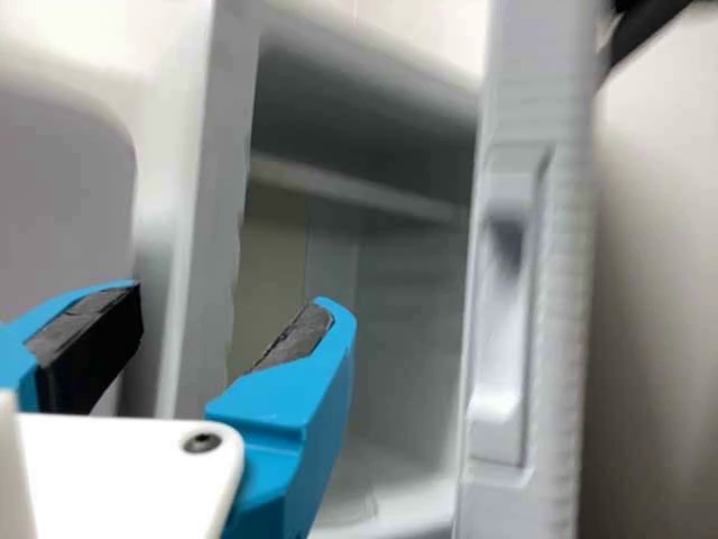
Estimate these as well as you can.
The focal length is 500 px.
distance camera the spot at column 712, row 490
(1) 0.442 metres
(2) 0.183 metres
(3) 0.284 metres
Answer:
3
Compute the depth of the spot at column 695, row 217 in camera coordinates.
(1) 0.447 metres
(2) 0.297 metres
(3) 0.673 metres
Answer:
2
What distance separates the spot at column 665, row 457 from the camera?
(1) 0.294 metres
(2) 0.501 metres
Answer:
1
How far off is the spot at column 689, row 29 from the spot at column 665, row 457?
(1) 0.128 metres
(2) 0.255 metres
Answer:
2
